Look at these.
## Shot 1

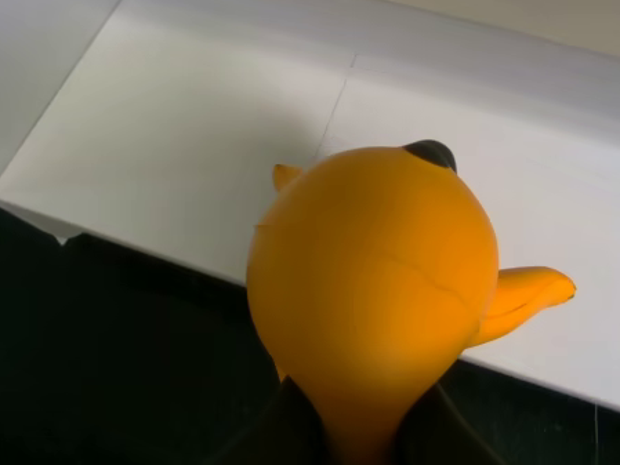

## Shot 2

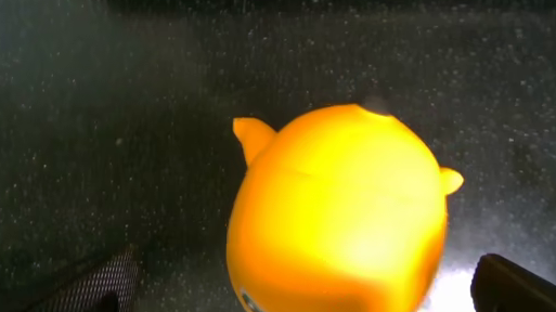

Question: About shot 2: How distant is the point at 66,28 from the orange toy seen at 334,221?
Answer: Best guess: 24.5 cm.

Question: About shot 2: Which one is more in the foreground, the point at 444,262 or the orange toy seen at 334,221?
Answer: The orange toy seen at 334,221, it seems.

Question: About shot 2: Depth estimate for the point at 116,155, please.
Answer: It's about 22.6 cm away.

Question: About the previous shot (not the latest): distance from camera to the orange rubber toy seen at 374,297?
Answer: The orange rubber toy seen at 374,297 sits about 7.4 cm away.

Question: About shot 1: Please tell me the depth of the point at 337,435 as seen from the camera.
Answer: Roughly 7.7 cm.

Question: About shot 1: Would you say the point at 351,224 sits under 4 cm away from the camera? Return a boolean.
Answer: False

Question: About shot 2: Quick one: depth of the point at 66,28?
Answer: About 24.2 cm from the camera.

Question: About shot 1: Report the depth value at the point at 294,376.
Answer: 8.1 cm or so.

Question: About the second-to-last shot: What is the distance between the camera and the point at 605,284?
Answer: It's about 20.3 cm away.

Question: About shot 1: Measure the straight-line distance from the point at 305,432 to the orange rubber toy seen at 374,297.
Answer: Close to 2.3 cm.

